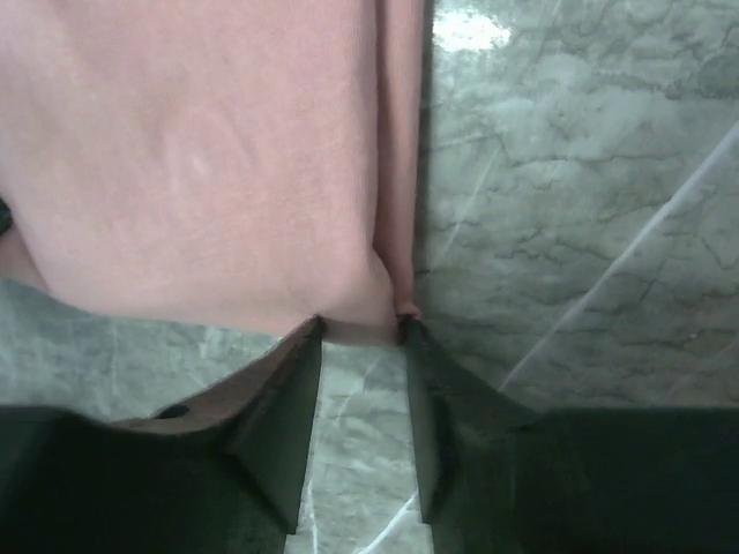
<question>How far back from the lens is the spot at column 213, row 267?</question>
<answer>15.2 cm.</answer>
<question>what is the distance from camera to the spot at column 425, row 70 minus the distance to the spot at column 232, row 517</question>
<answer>5.4 cm.</answer>
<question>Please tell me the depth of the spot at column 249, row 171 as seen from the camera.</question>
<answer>13.5 cm.</answer>
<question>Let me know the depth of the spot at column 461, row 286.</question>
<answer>13.9 cm.</answer>
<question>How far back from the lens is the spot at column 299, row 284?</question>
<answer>14.0 cm.</answer>
